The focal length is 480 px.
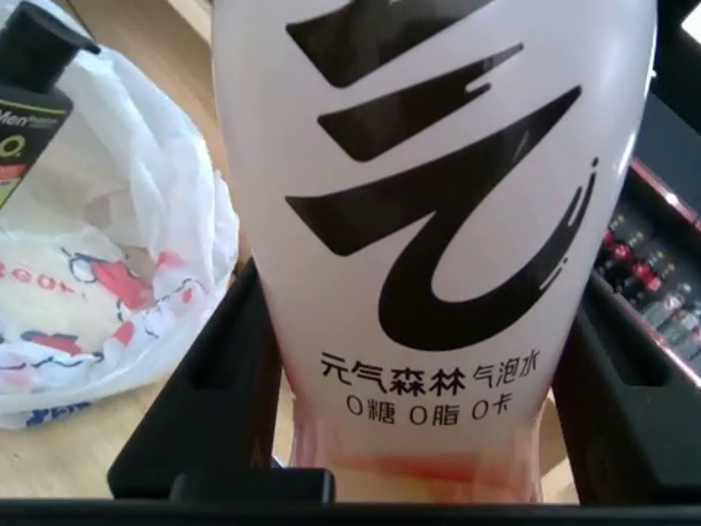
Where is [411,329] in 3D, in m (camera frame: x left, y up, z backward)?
(-0.009, -0.010, -0.071)

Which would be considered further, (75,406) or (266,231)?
(75,406)

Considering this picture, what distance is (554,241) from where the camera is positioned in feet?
0.216

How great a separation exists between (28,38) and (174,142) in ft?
0.460

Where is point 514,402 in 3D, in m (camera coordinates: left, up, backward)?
(-0.029, -0.025, -0.083)

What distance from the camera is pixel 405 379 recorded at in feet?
0.252

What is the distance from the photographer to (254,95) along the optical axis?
61mm

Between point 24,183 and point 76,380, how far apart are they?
20.3 centimetres

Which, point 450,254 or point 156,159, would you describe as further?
point 156,159

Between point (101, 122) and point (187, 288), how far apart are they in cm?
13.8

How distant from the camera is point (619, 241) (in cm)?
200.6

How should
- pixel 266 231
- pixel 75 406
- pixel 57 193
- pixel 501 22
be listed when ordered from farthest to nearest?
1. pixel 57 193
2. pixel 75 406
3. pixel 266 231
4. pixel 501 22

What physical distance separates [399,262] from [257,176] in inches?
0.91

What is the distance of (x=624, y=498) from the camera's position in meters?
0.069

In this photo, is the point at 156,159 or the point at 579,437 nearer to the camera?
the point at 579,437

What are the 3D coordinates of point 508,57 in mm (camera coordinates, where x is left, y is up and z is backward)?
(-18, 23, -52)

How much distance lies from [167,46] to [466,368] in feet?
2.092

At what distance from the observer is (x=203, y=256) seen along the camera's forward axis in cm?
36.8

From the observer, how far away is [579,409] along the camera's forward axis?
86 mm

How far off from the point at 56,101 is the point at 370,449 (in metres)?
0.292

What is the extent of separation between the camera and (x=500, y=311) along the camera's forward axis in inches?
2.77

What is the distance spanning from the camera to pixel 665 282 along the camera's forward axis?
189.0cm

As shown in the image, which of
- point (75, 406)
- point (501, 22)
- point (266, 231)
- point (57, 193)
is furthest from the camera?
point (57, 193)
